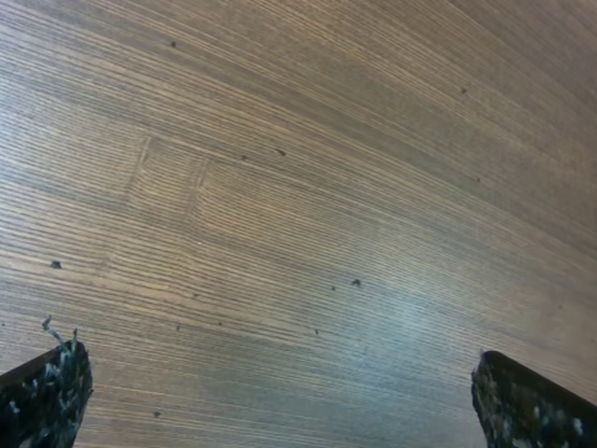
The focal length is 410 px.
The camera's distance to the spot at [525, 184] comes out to 0.360 m.
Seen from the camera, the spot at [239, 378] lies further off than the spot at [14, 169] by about 0.052 m.
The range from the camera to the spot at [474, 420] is 0.345 m.
